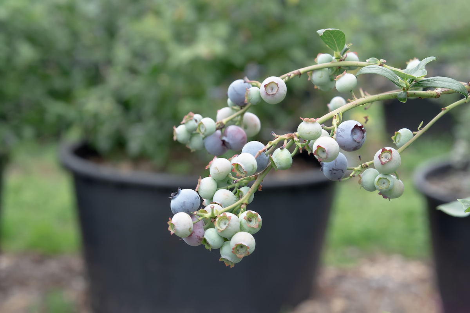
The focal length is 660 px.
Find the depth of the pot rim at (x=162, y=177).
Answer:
around 848 millimetres
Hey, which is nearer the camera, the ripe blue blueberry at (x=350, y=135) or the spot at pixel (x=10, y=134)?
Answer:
the ripe blue blueberry at (x=350, y=135)
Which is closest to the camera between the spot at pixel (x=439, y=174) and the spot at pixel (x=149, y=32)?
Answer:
the spot at pixel (x=149, y=32)
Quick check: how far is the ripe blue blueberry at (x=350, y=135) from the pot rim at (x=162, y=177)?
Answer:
around 537 millimetres
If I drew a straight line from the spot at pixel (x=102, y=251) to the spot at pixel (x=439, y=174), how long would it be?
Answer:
around 575 millimetres
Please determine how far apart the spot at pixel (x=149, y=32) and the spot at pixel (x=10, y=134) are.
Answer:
around 295 millimetres
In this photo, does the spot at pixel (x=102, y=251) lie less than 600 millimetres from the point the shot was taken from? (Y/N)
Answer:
N
